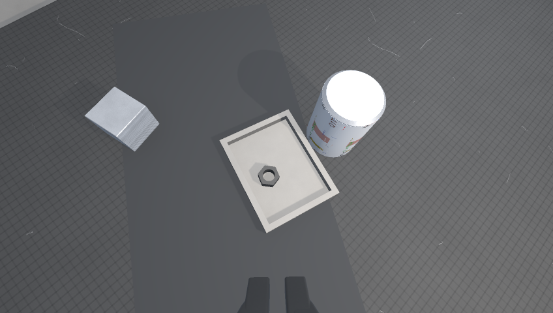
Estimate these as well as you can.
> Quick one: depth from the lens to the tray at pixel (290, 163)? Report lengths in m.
Its depth is about 0.378 m.
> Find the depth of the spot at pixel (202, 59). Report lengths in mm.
Its depth is about 432 mm.
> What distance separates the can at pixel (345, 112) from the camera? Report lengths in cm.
Somewhere near 28.9 cm.
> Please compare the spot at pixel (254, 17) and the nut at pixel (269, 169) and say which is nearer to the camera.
The nut at pixel (269, 169) is in front.
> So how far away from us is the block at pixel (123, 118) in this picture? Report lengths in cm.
33.2 cm, roughly.
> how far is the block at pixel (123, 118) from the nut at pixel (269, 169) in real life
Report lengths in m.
0.195 m
